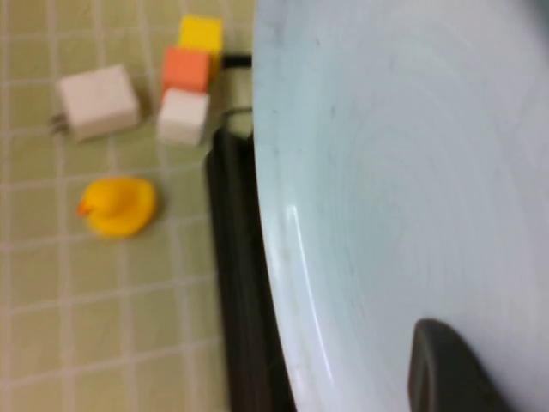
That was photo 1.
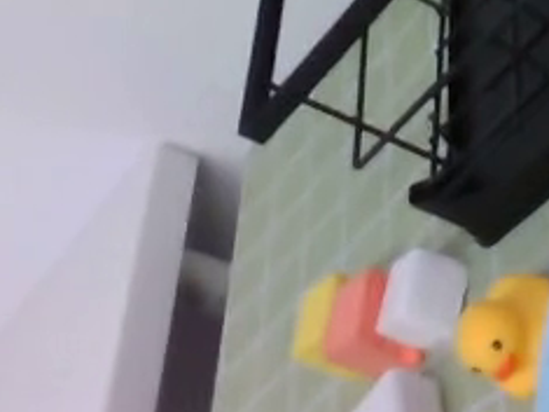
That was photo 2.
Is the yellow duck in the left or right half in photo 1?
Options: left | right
left
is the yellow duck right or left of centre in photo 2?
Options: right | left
right
